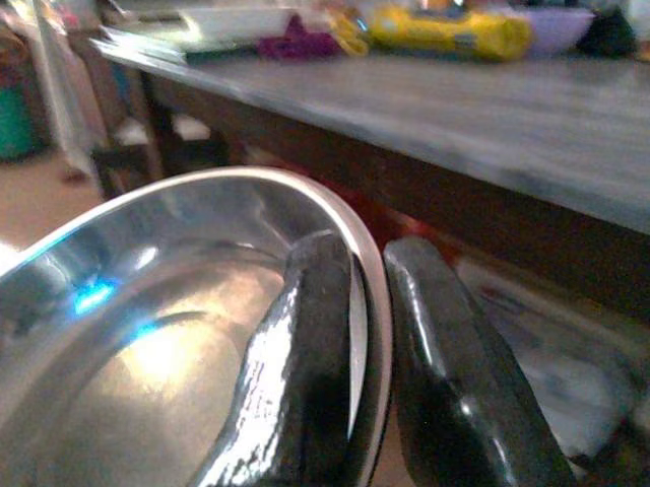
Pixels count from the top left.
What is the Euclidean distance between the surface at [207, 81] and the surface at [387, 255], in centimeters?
55.3 centimeters

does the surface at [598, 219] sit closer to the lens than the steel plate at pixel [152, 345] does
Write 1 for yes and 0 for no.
0

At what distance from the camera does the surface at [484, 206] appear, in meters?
0.339 meters

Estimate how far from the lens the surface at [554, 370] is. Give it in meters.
0.694 meters

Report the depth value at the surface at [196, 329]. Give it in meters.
0.165 meters

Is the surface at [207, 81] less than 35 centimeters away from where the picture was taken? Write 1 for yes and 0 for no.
0

